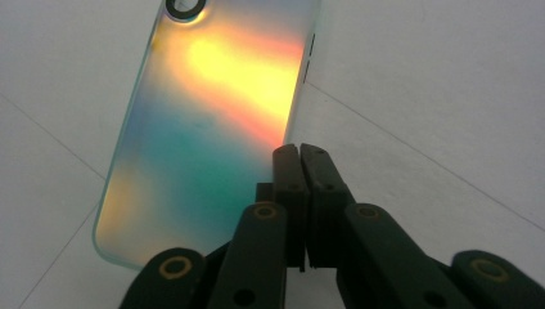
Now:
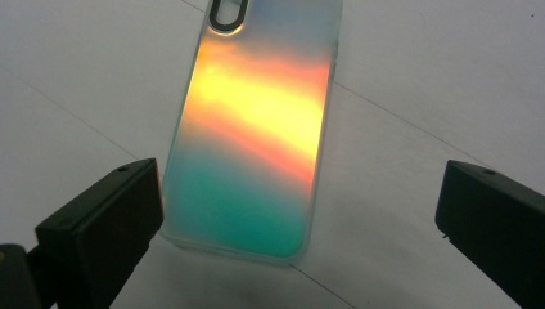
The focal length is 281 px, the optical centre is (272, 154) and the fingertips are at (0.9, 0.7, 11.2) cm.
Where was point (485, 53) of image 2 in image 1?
[495, 52]
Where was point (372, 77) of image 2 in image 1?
[353, 78]
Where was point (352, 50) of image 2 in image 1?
[332, 44]
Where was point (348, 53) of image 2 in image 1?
[328, 50]
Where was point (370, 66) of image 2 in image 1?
[352, 64]
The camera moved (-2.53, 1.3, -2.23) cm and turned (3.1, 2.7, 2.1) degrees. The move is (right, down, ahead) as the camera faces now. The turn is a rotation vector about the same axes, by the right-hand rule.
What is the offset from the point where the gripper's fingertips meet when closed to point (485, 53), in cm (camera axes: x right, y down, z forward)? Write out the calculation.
Same point in image 1: (495, 52)
Lens distortion: small
Corrected for the turn = (495, 52) rotated by (-3.1, -2.7, -2.1) degrees = (467, 65)
Disparity in x = 467 − 485 = -18 px
Pixels from centre = 467 − 272 = 195 px
Depth = (focal length × move right − pixels from centre × move ahead) ÷ disparity = (281 × (-2.53) − 195 × (-2.23)) ÷ (-18) = (-710.93 − (-434.85)) ÷ (-18) = -276.08 ÷ (-18) = 15.3 cm
Right of the camera ≈ 11.8 cm
Down from the camera ≈ -5.6 cm
From the fingertips = (right, down, depth) − fingertips = (11.8, -5.6, 15.3) − (0.9, 0.7, 11.2) = (10.9, -6.3, 4.1) cm
Is that point where the fingertips would close? no
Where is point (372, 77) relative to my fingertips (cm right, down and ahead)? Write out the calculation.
Same point in image 1: (353, 78)
Lens distortion: small
Corrected for the turn = (353, 78) rotated by (-3.1, -2.7, -2.1) degrees = (335, 92)
Disparity in x = 335 − 372 = -37 px
Pixels from centre = 335 − 272 = 63 px
Depth = (focal length × move right − pixels from centre × move ahead) ÷ disparity = (281 × (-2.53) − 63 × (-2.23)) ÷ (-37) = (-710.93 − (-140.49)) ÷ (-37) = -570.44 ÷ (-37) = 15.4 cm
Right of the camera = (x − centre x) × depth ÷ focal length = (372 − 272) × 15.4 ÷ 281 = 5.5 cm
Down from the camera = (y − centre y) × depth ÷ focal length = (77 − 154) × 15.4 ÷ 281 = -4.2 cm
From the fingertips = (right, down, depth) − fingertips = (5.5, -4.2, 15.4) − (0.9, 0.7, 11.2) = (4.6, -4.9, 4.2) cm
Is that point where the fingertips would close? no
